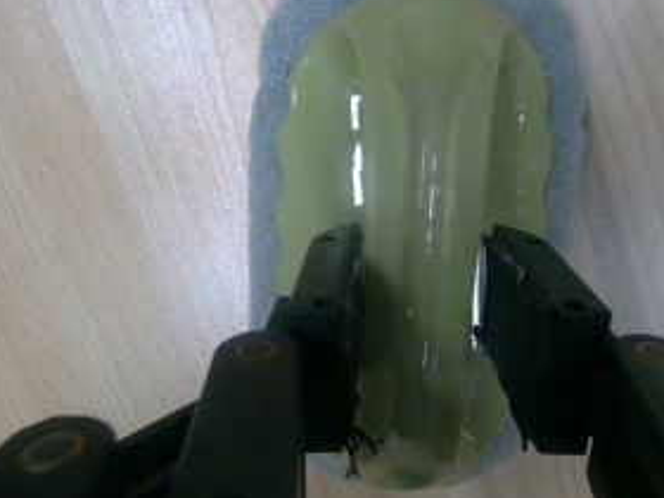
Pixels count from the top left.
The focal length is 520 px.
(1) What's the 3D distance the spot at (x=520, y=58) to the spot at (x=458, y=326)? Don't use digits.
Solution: five centimetres
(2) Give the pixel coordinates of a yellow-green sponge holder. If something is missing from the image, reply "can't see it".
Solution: (x=418, y=129)
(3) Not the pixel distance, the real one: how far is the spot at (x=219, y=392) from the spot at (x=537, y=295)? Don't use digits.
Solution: five centimetres
